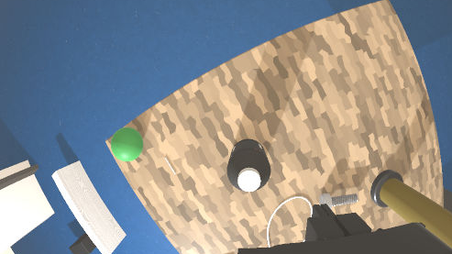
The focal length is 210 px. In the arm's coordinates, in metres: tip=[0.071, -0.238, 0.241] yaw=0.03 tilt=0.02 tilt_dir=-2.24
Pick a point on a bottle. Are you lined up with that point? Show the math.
Bottle: at (248, 165)
Spot straight below the gripper: (273, 144)
Error right in the picture ≈ -0.049 m
Error up in the picture ≈ -0.006 m
Picture right, in the arm's axes = (cos(yaw), sin(yaw)) = (cos(0.03), sin(0.03)) = (1.000, 0.030)
Picture up, in the arm's axes = (-sin(yaw), cos(yaw)) = (-0.030, 1.000)
Move = error right * picture right + error up * picture up = -0.049 * (1.000, 0.030) + (-0.006) * (-0.030, 1.000) = (-0.049, -0.007) m
Target = tip + move = (0.071, -0.238) + (-0.049, -0.007) = (0.022, -0.245) m
Distance to move = sqrt((-0.049)^2 + (-0.007)^2) = 0.049 m
Lined up (within 0.02 m)? 0.049 >= 0.02, so no
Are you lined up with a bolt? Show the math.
Bolt: at (337, 200)
Spot straight below the gripper: (273, 144)
Error right in the picture ≈ 0.135 m
Error up in the picture ≈ -0.112 m
Picture right, in the arm's axes = (cos(yaw), sin(yaw)) = (cos(0.03), sin(0.03)) = (1.000, 0.030)
Picture up, in the arm's axes = (-sin(yaw), cos(yaw)) = (-0.030, 1.000)
Move = error right * picture right + error up * picture up = 0.135 * (1.000, 0.030) + (-0.112) * (-0.030, 1.000) = (0.138, -0.108) m
Target = tip + move = (0.071, -0.238) + (0.138, -0.108) = (0.209, -0.346) m
Distance to move = sqrt(0.138^2 + (-0.108)^2) = 0.175 m
Lined up (within 0.02 m)? 0.175 >= 0.02, so no
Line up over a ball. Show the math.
Ball: at (126, 144)
Spot straight below the gripper: (273, 144)
Error right in the picture ≈ -0.265 m
Error up in the picture ≈ 0.017 m
Picture right, in the arm's axes = (cos(yaw), sin(yaw)) = (cos(0.03), sin(0.03)) = (1.000, 0.030)
Picture up, in the arm's axes = (-sin(yaw), cos(yaw)) = (-0.030, 1.000)
Move = error right * picture right + error up * picture up = -0.265 * (1.000, 0.030) + 0.017 * (-0.030, 1.000) = (-0.266, 0.009) m
Target = tip + move = (0.071, -0.238) + (-0.266, 0.009) = (-0.195, -0.229) m
Distance to move = sqrt((-0.266)^2 + 0.009^2) = 0.266 m
Lined up already (within 0.02 m)? 0.266 >= 0.02, so no
